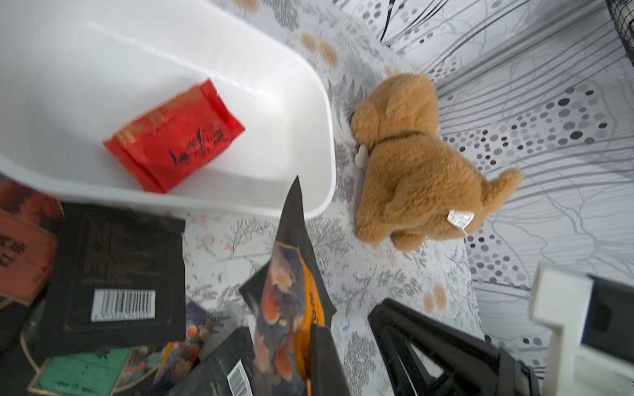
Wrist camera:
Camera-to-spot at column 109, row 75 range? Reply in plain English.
21.0 cm or so.
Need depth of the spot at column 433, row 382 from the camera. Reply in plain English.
Maybe 7.0 cm.
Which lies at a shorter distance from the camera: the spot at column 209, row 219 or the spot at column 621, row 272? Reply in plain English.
That's the spot at column 209, row 219.
